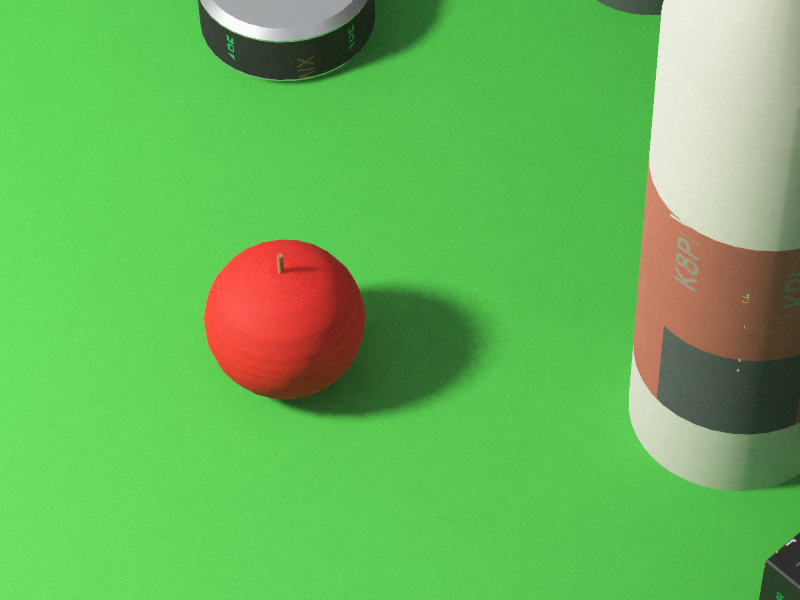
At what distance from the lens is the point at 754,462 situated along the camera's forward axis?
1089mm

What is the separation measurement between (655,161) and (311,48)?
0.287m

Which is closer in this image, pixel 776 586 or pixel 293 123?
pixel 776 586

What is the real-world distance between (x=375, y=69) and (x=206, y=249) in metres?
0.136

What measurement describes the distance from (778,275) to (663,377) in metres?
0.093

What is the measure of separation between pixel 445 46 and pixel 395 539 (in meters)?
0.288

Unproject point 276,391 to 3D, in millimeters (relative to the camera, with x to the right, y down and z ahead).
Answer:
(-52, 39, 1111)

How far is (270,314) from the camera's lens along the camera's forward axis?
43.03 inches

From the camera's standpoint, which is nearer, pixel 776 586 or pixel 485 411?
pixel 776 586

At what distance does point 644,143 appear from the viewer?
1230 millimetres

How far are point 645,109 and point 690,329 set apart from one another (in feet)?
0.765

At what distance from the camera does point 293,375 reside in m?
1.101

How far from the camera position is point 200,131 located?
4.068ft

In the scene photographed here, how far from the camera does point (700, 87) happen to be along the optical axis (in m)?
0.936

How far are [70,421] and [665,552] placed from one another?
0.856 ft

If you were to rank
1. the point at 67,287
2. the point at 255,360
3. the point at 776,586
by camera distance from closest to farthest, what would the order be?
the point at 776,586 → the point at 255,360 → the point at 67,287

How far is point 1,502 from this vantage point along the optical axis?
3.629 feet

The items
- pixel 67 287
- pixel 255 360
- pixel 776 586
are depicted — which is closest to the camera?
pixel 776 586

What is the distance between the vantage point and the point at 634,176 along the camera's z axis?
1217 millimetres

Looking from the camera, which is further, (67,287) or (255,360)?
(67,287)

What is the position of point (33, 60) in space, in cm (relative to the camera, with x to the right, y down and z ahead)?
(-17.7, -11.6, 127.1)

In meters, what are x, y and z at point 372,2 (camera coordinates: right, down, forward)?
(-0.013, -0.143, 1.262)

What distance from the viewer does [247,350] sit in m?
1.097
